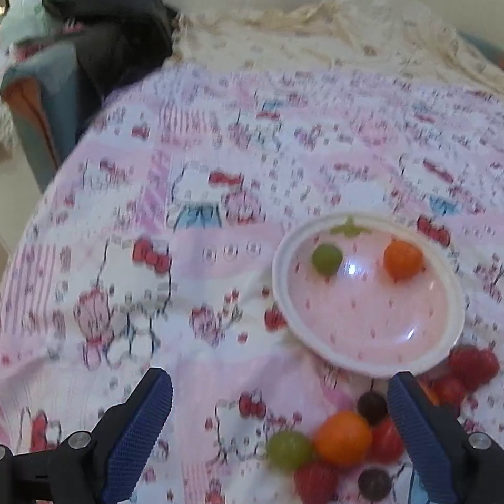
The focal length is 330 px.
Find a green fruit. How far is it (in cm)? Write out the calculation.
Position in the image: (326, 257)
Edge pixels: (318, 273), (334, 244)
Apparent size = √((334 − 318)² + (273 − 244)²) = 33 px
Physical size ≈ 3.4 cm
Depth = focal length × physical size ÷ apparent size = 330 × 3.4 ÷ 33 = 34.0 cm
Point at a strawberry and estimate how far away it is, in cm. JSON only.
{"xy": [315, 478], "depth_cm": 18.8}
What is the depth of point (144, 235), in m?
0.305
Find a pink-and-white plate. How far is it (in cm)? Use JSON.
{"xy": [451, 341], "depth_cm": 26.7}
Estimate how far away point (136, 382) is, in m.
0.216
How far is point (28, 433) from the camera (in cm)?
17.7
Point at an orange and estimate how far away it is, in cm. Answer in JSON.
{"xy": [404, 259], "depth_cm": 31.6}
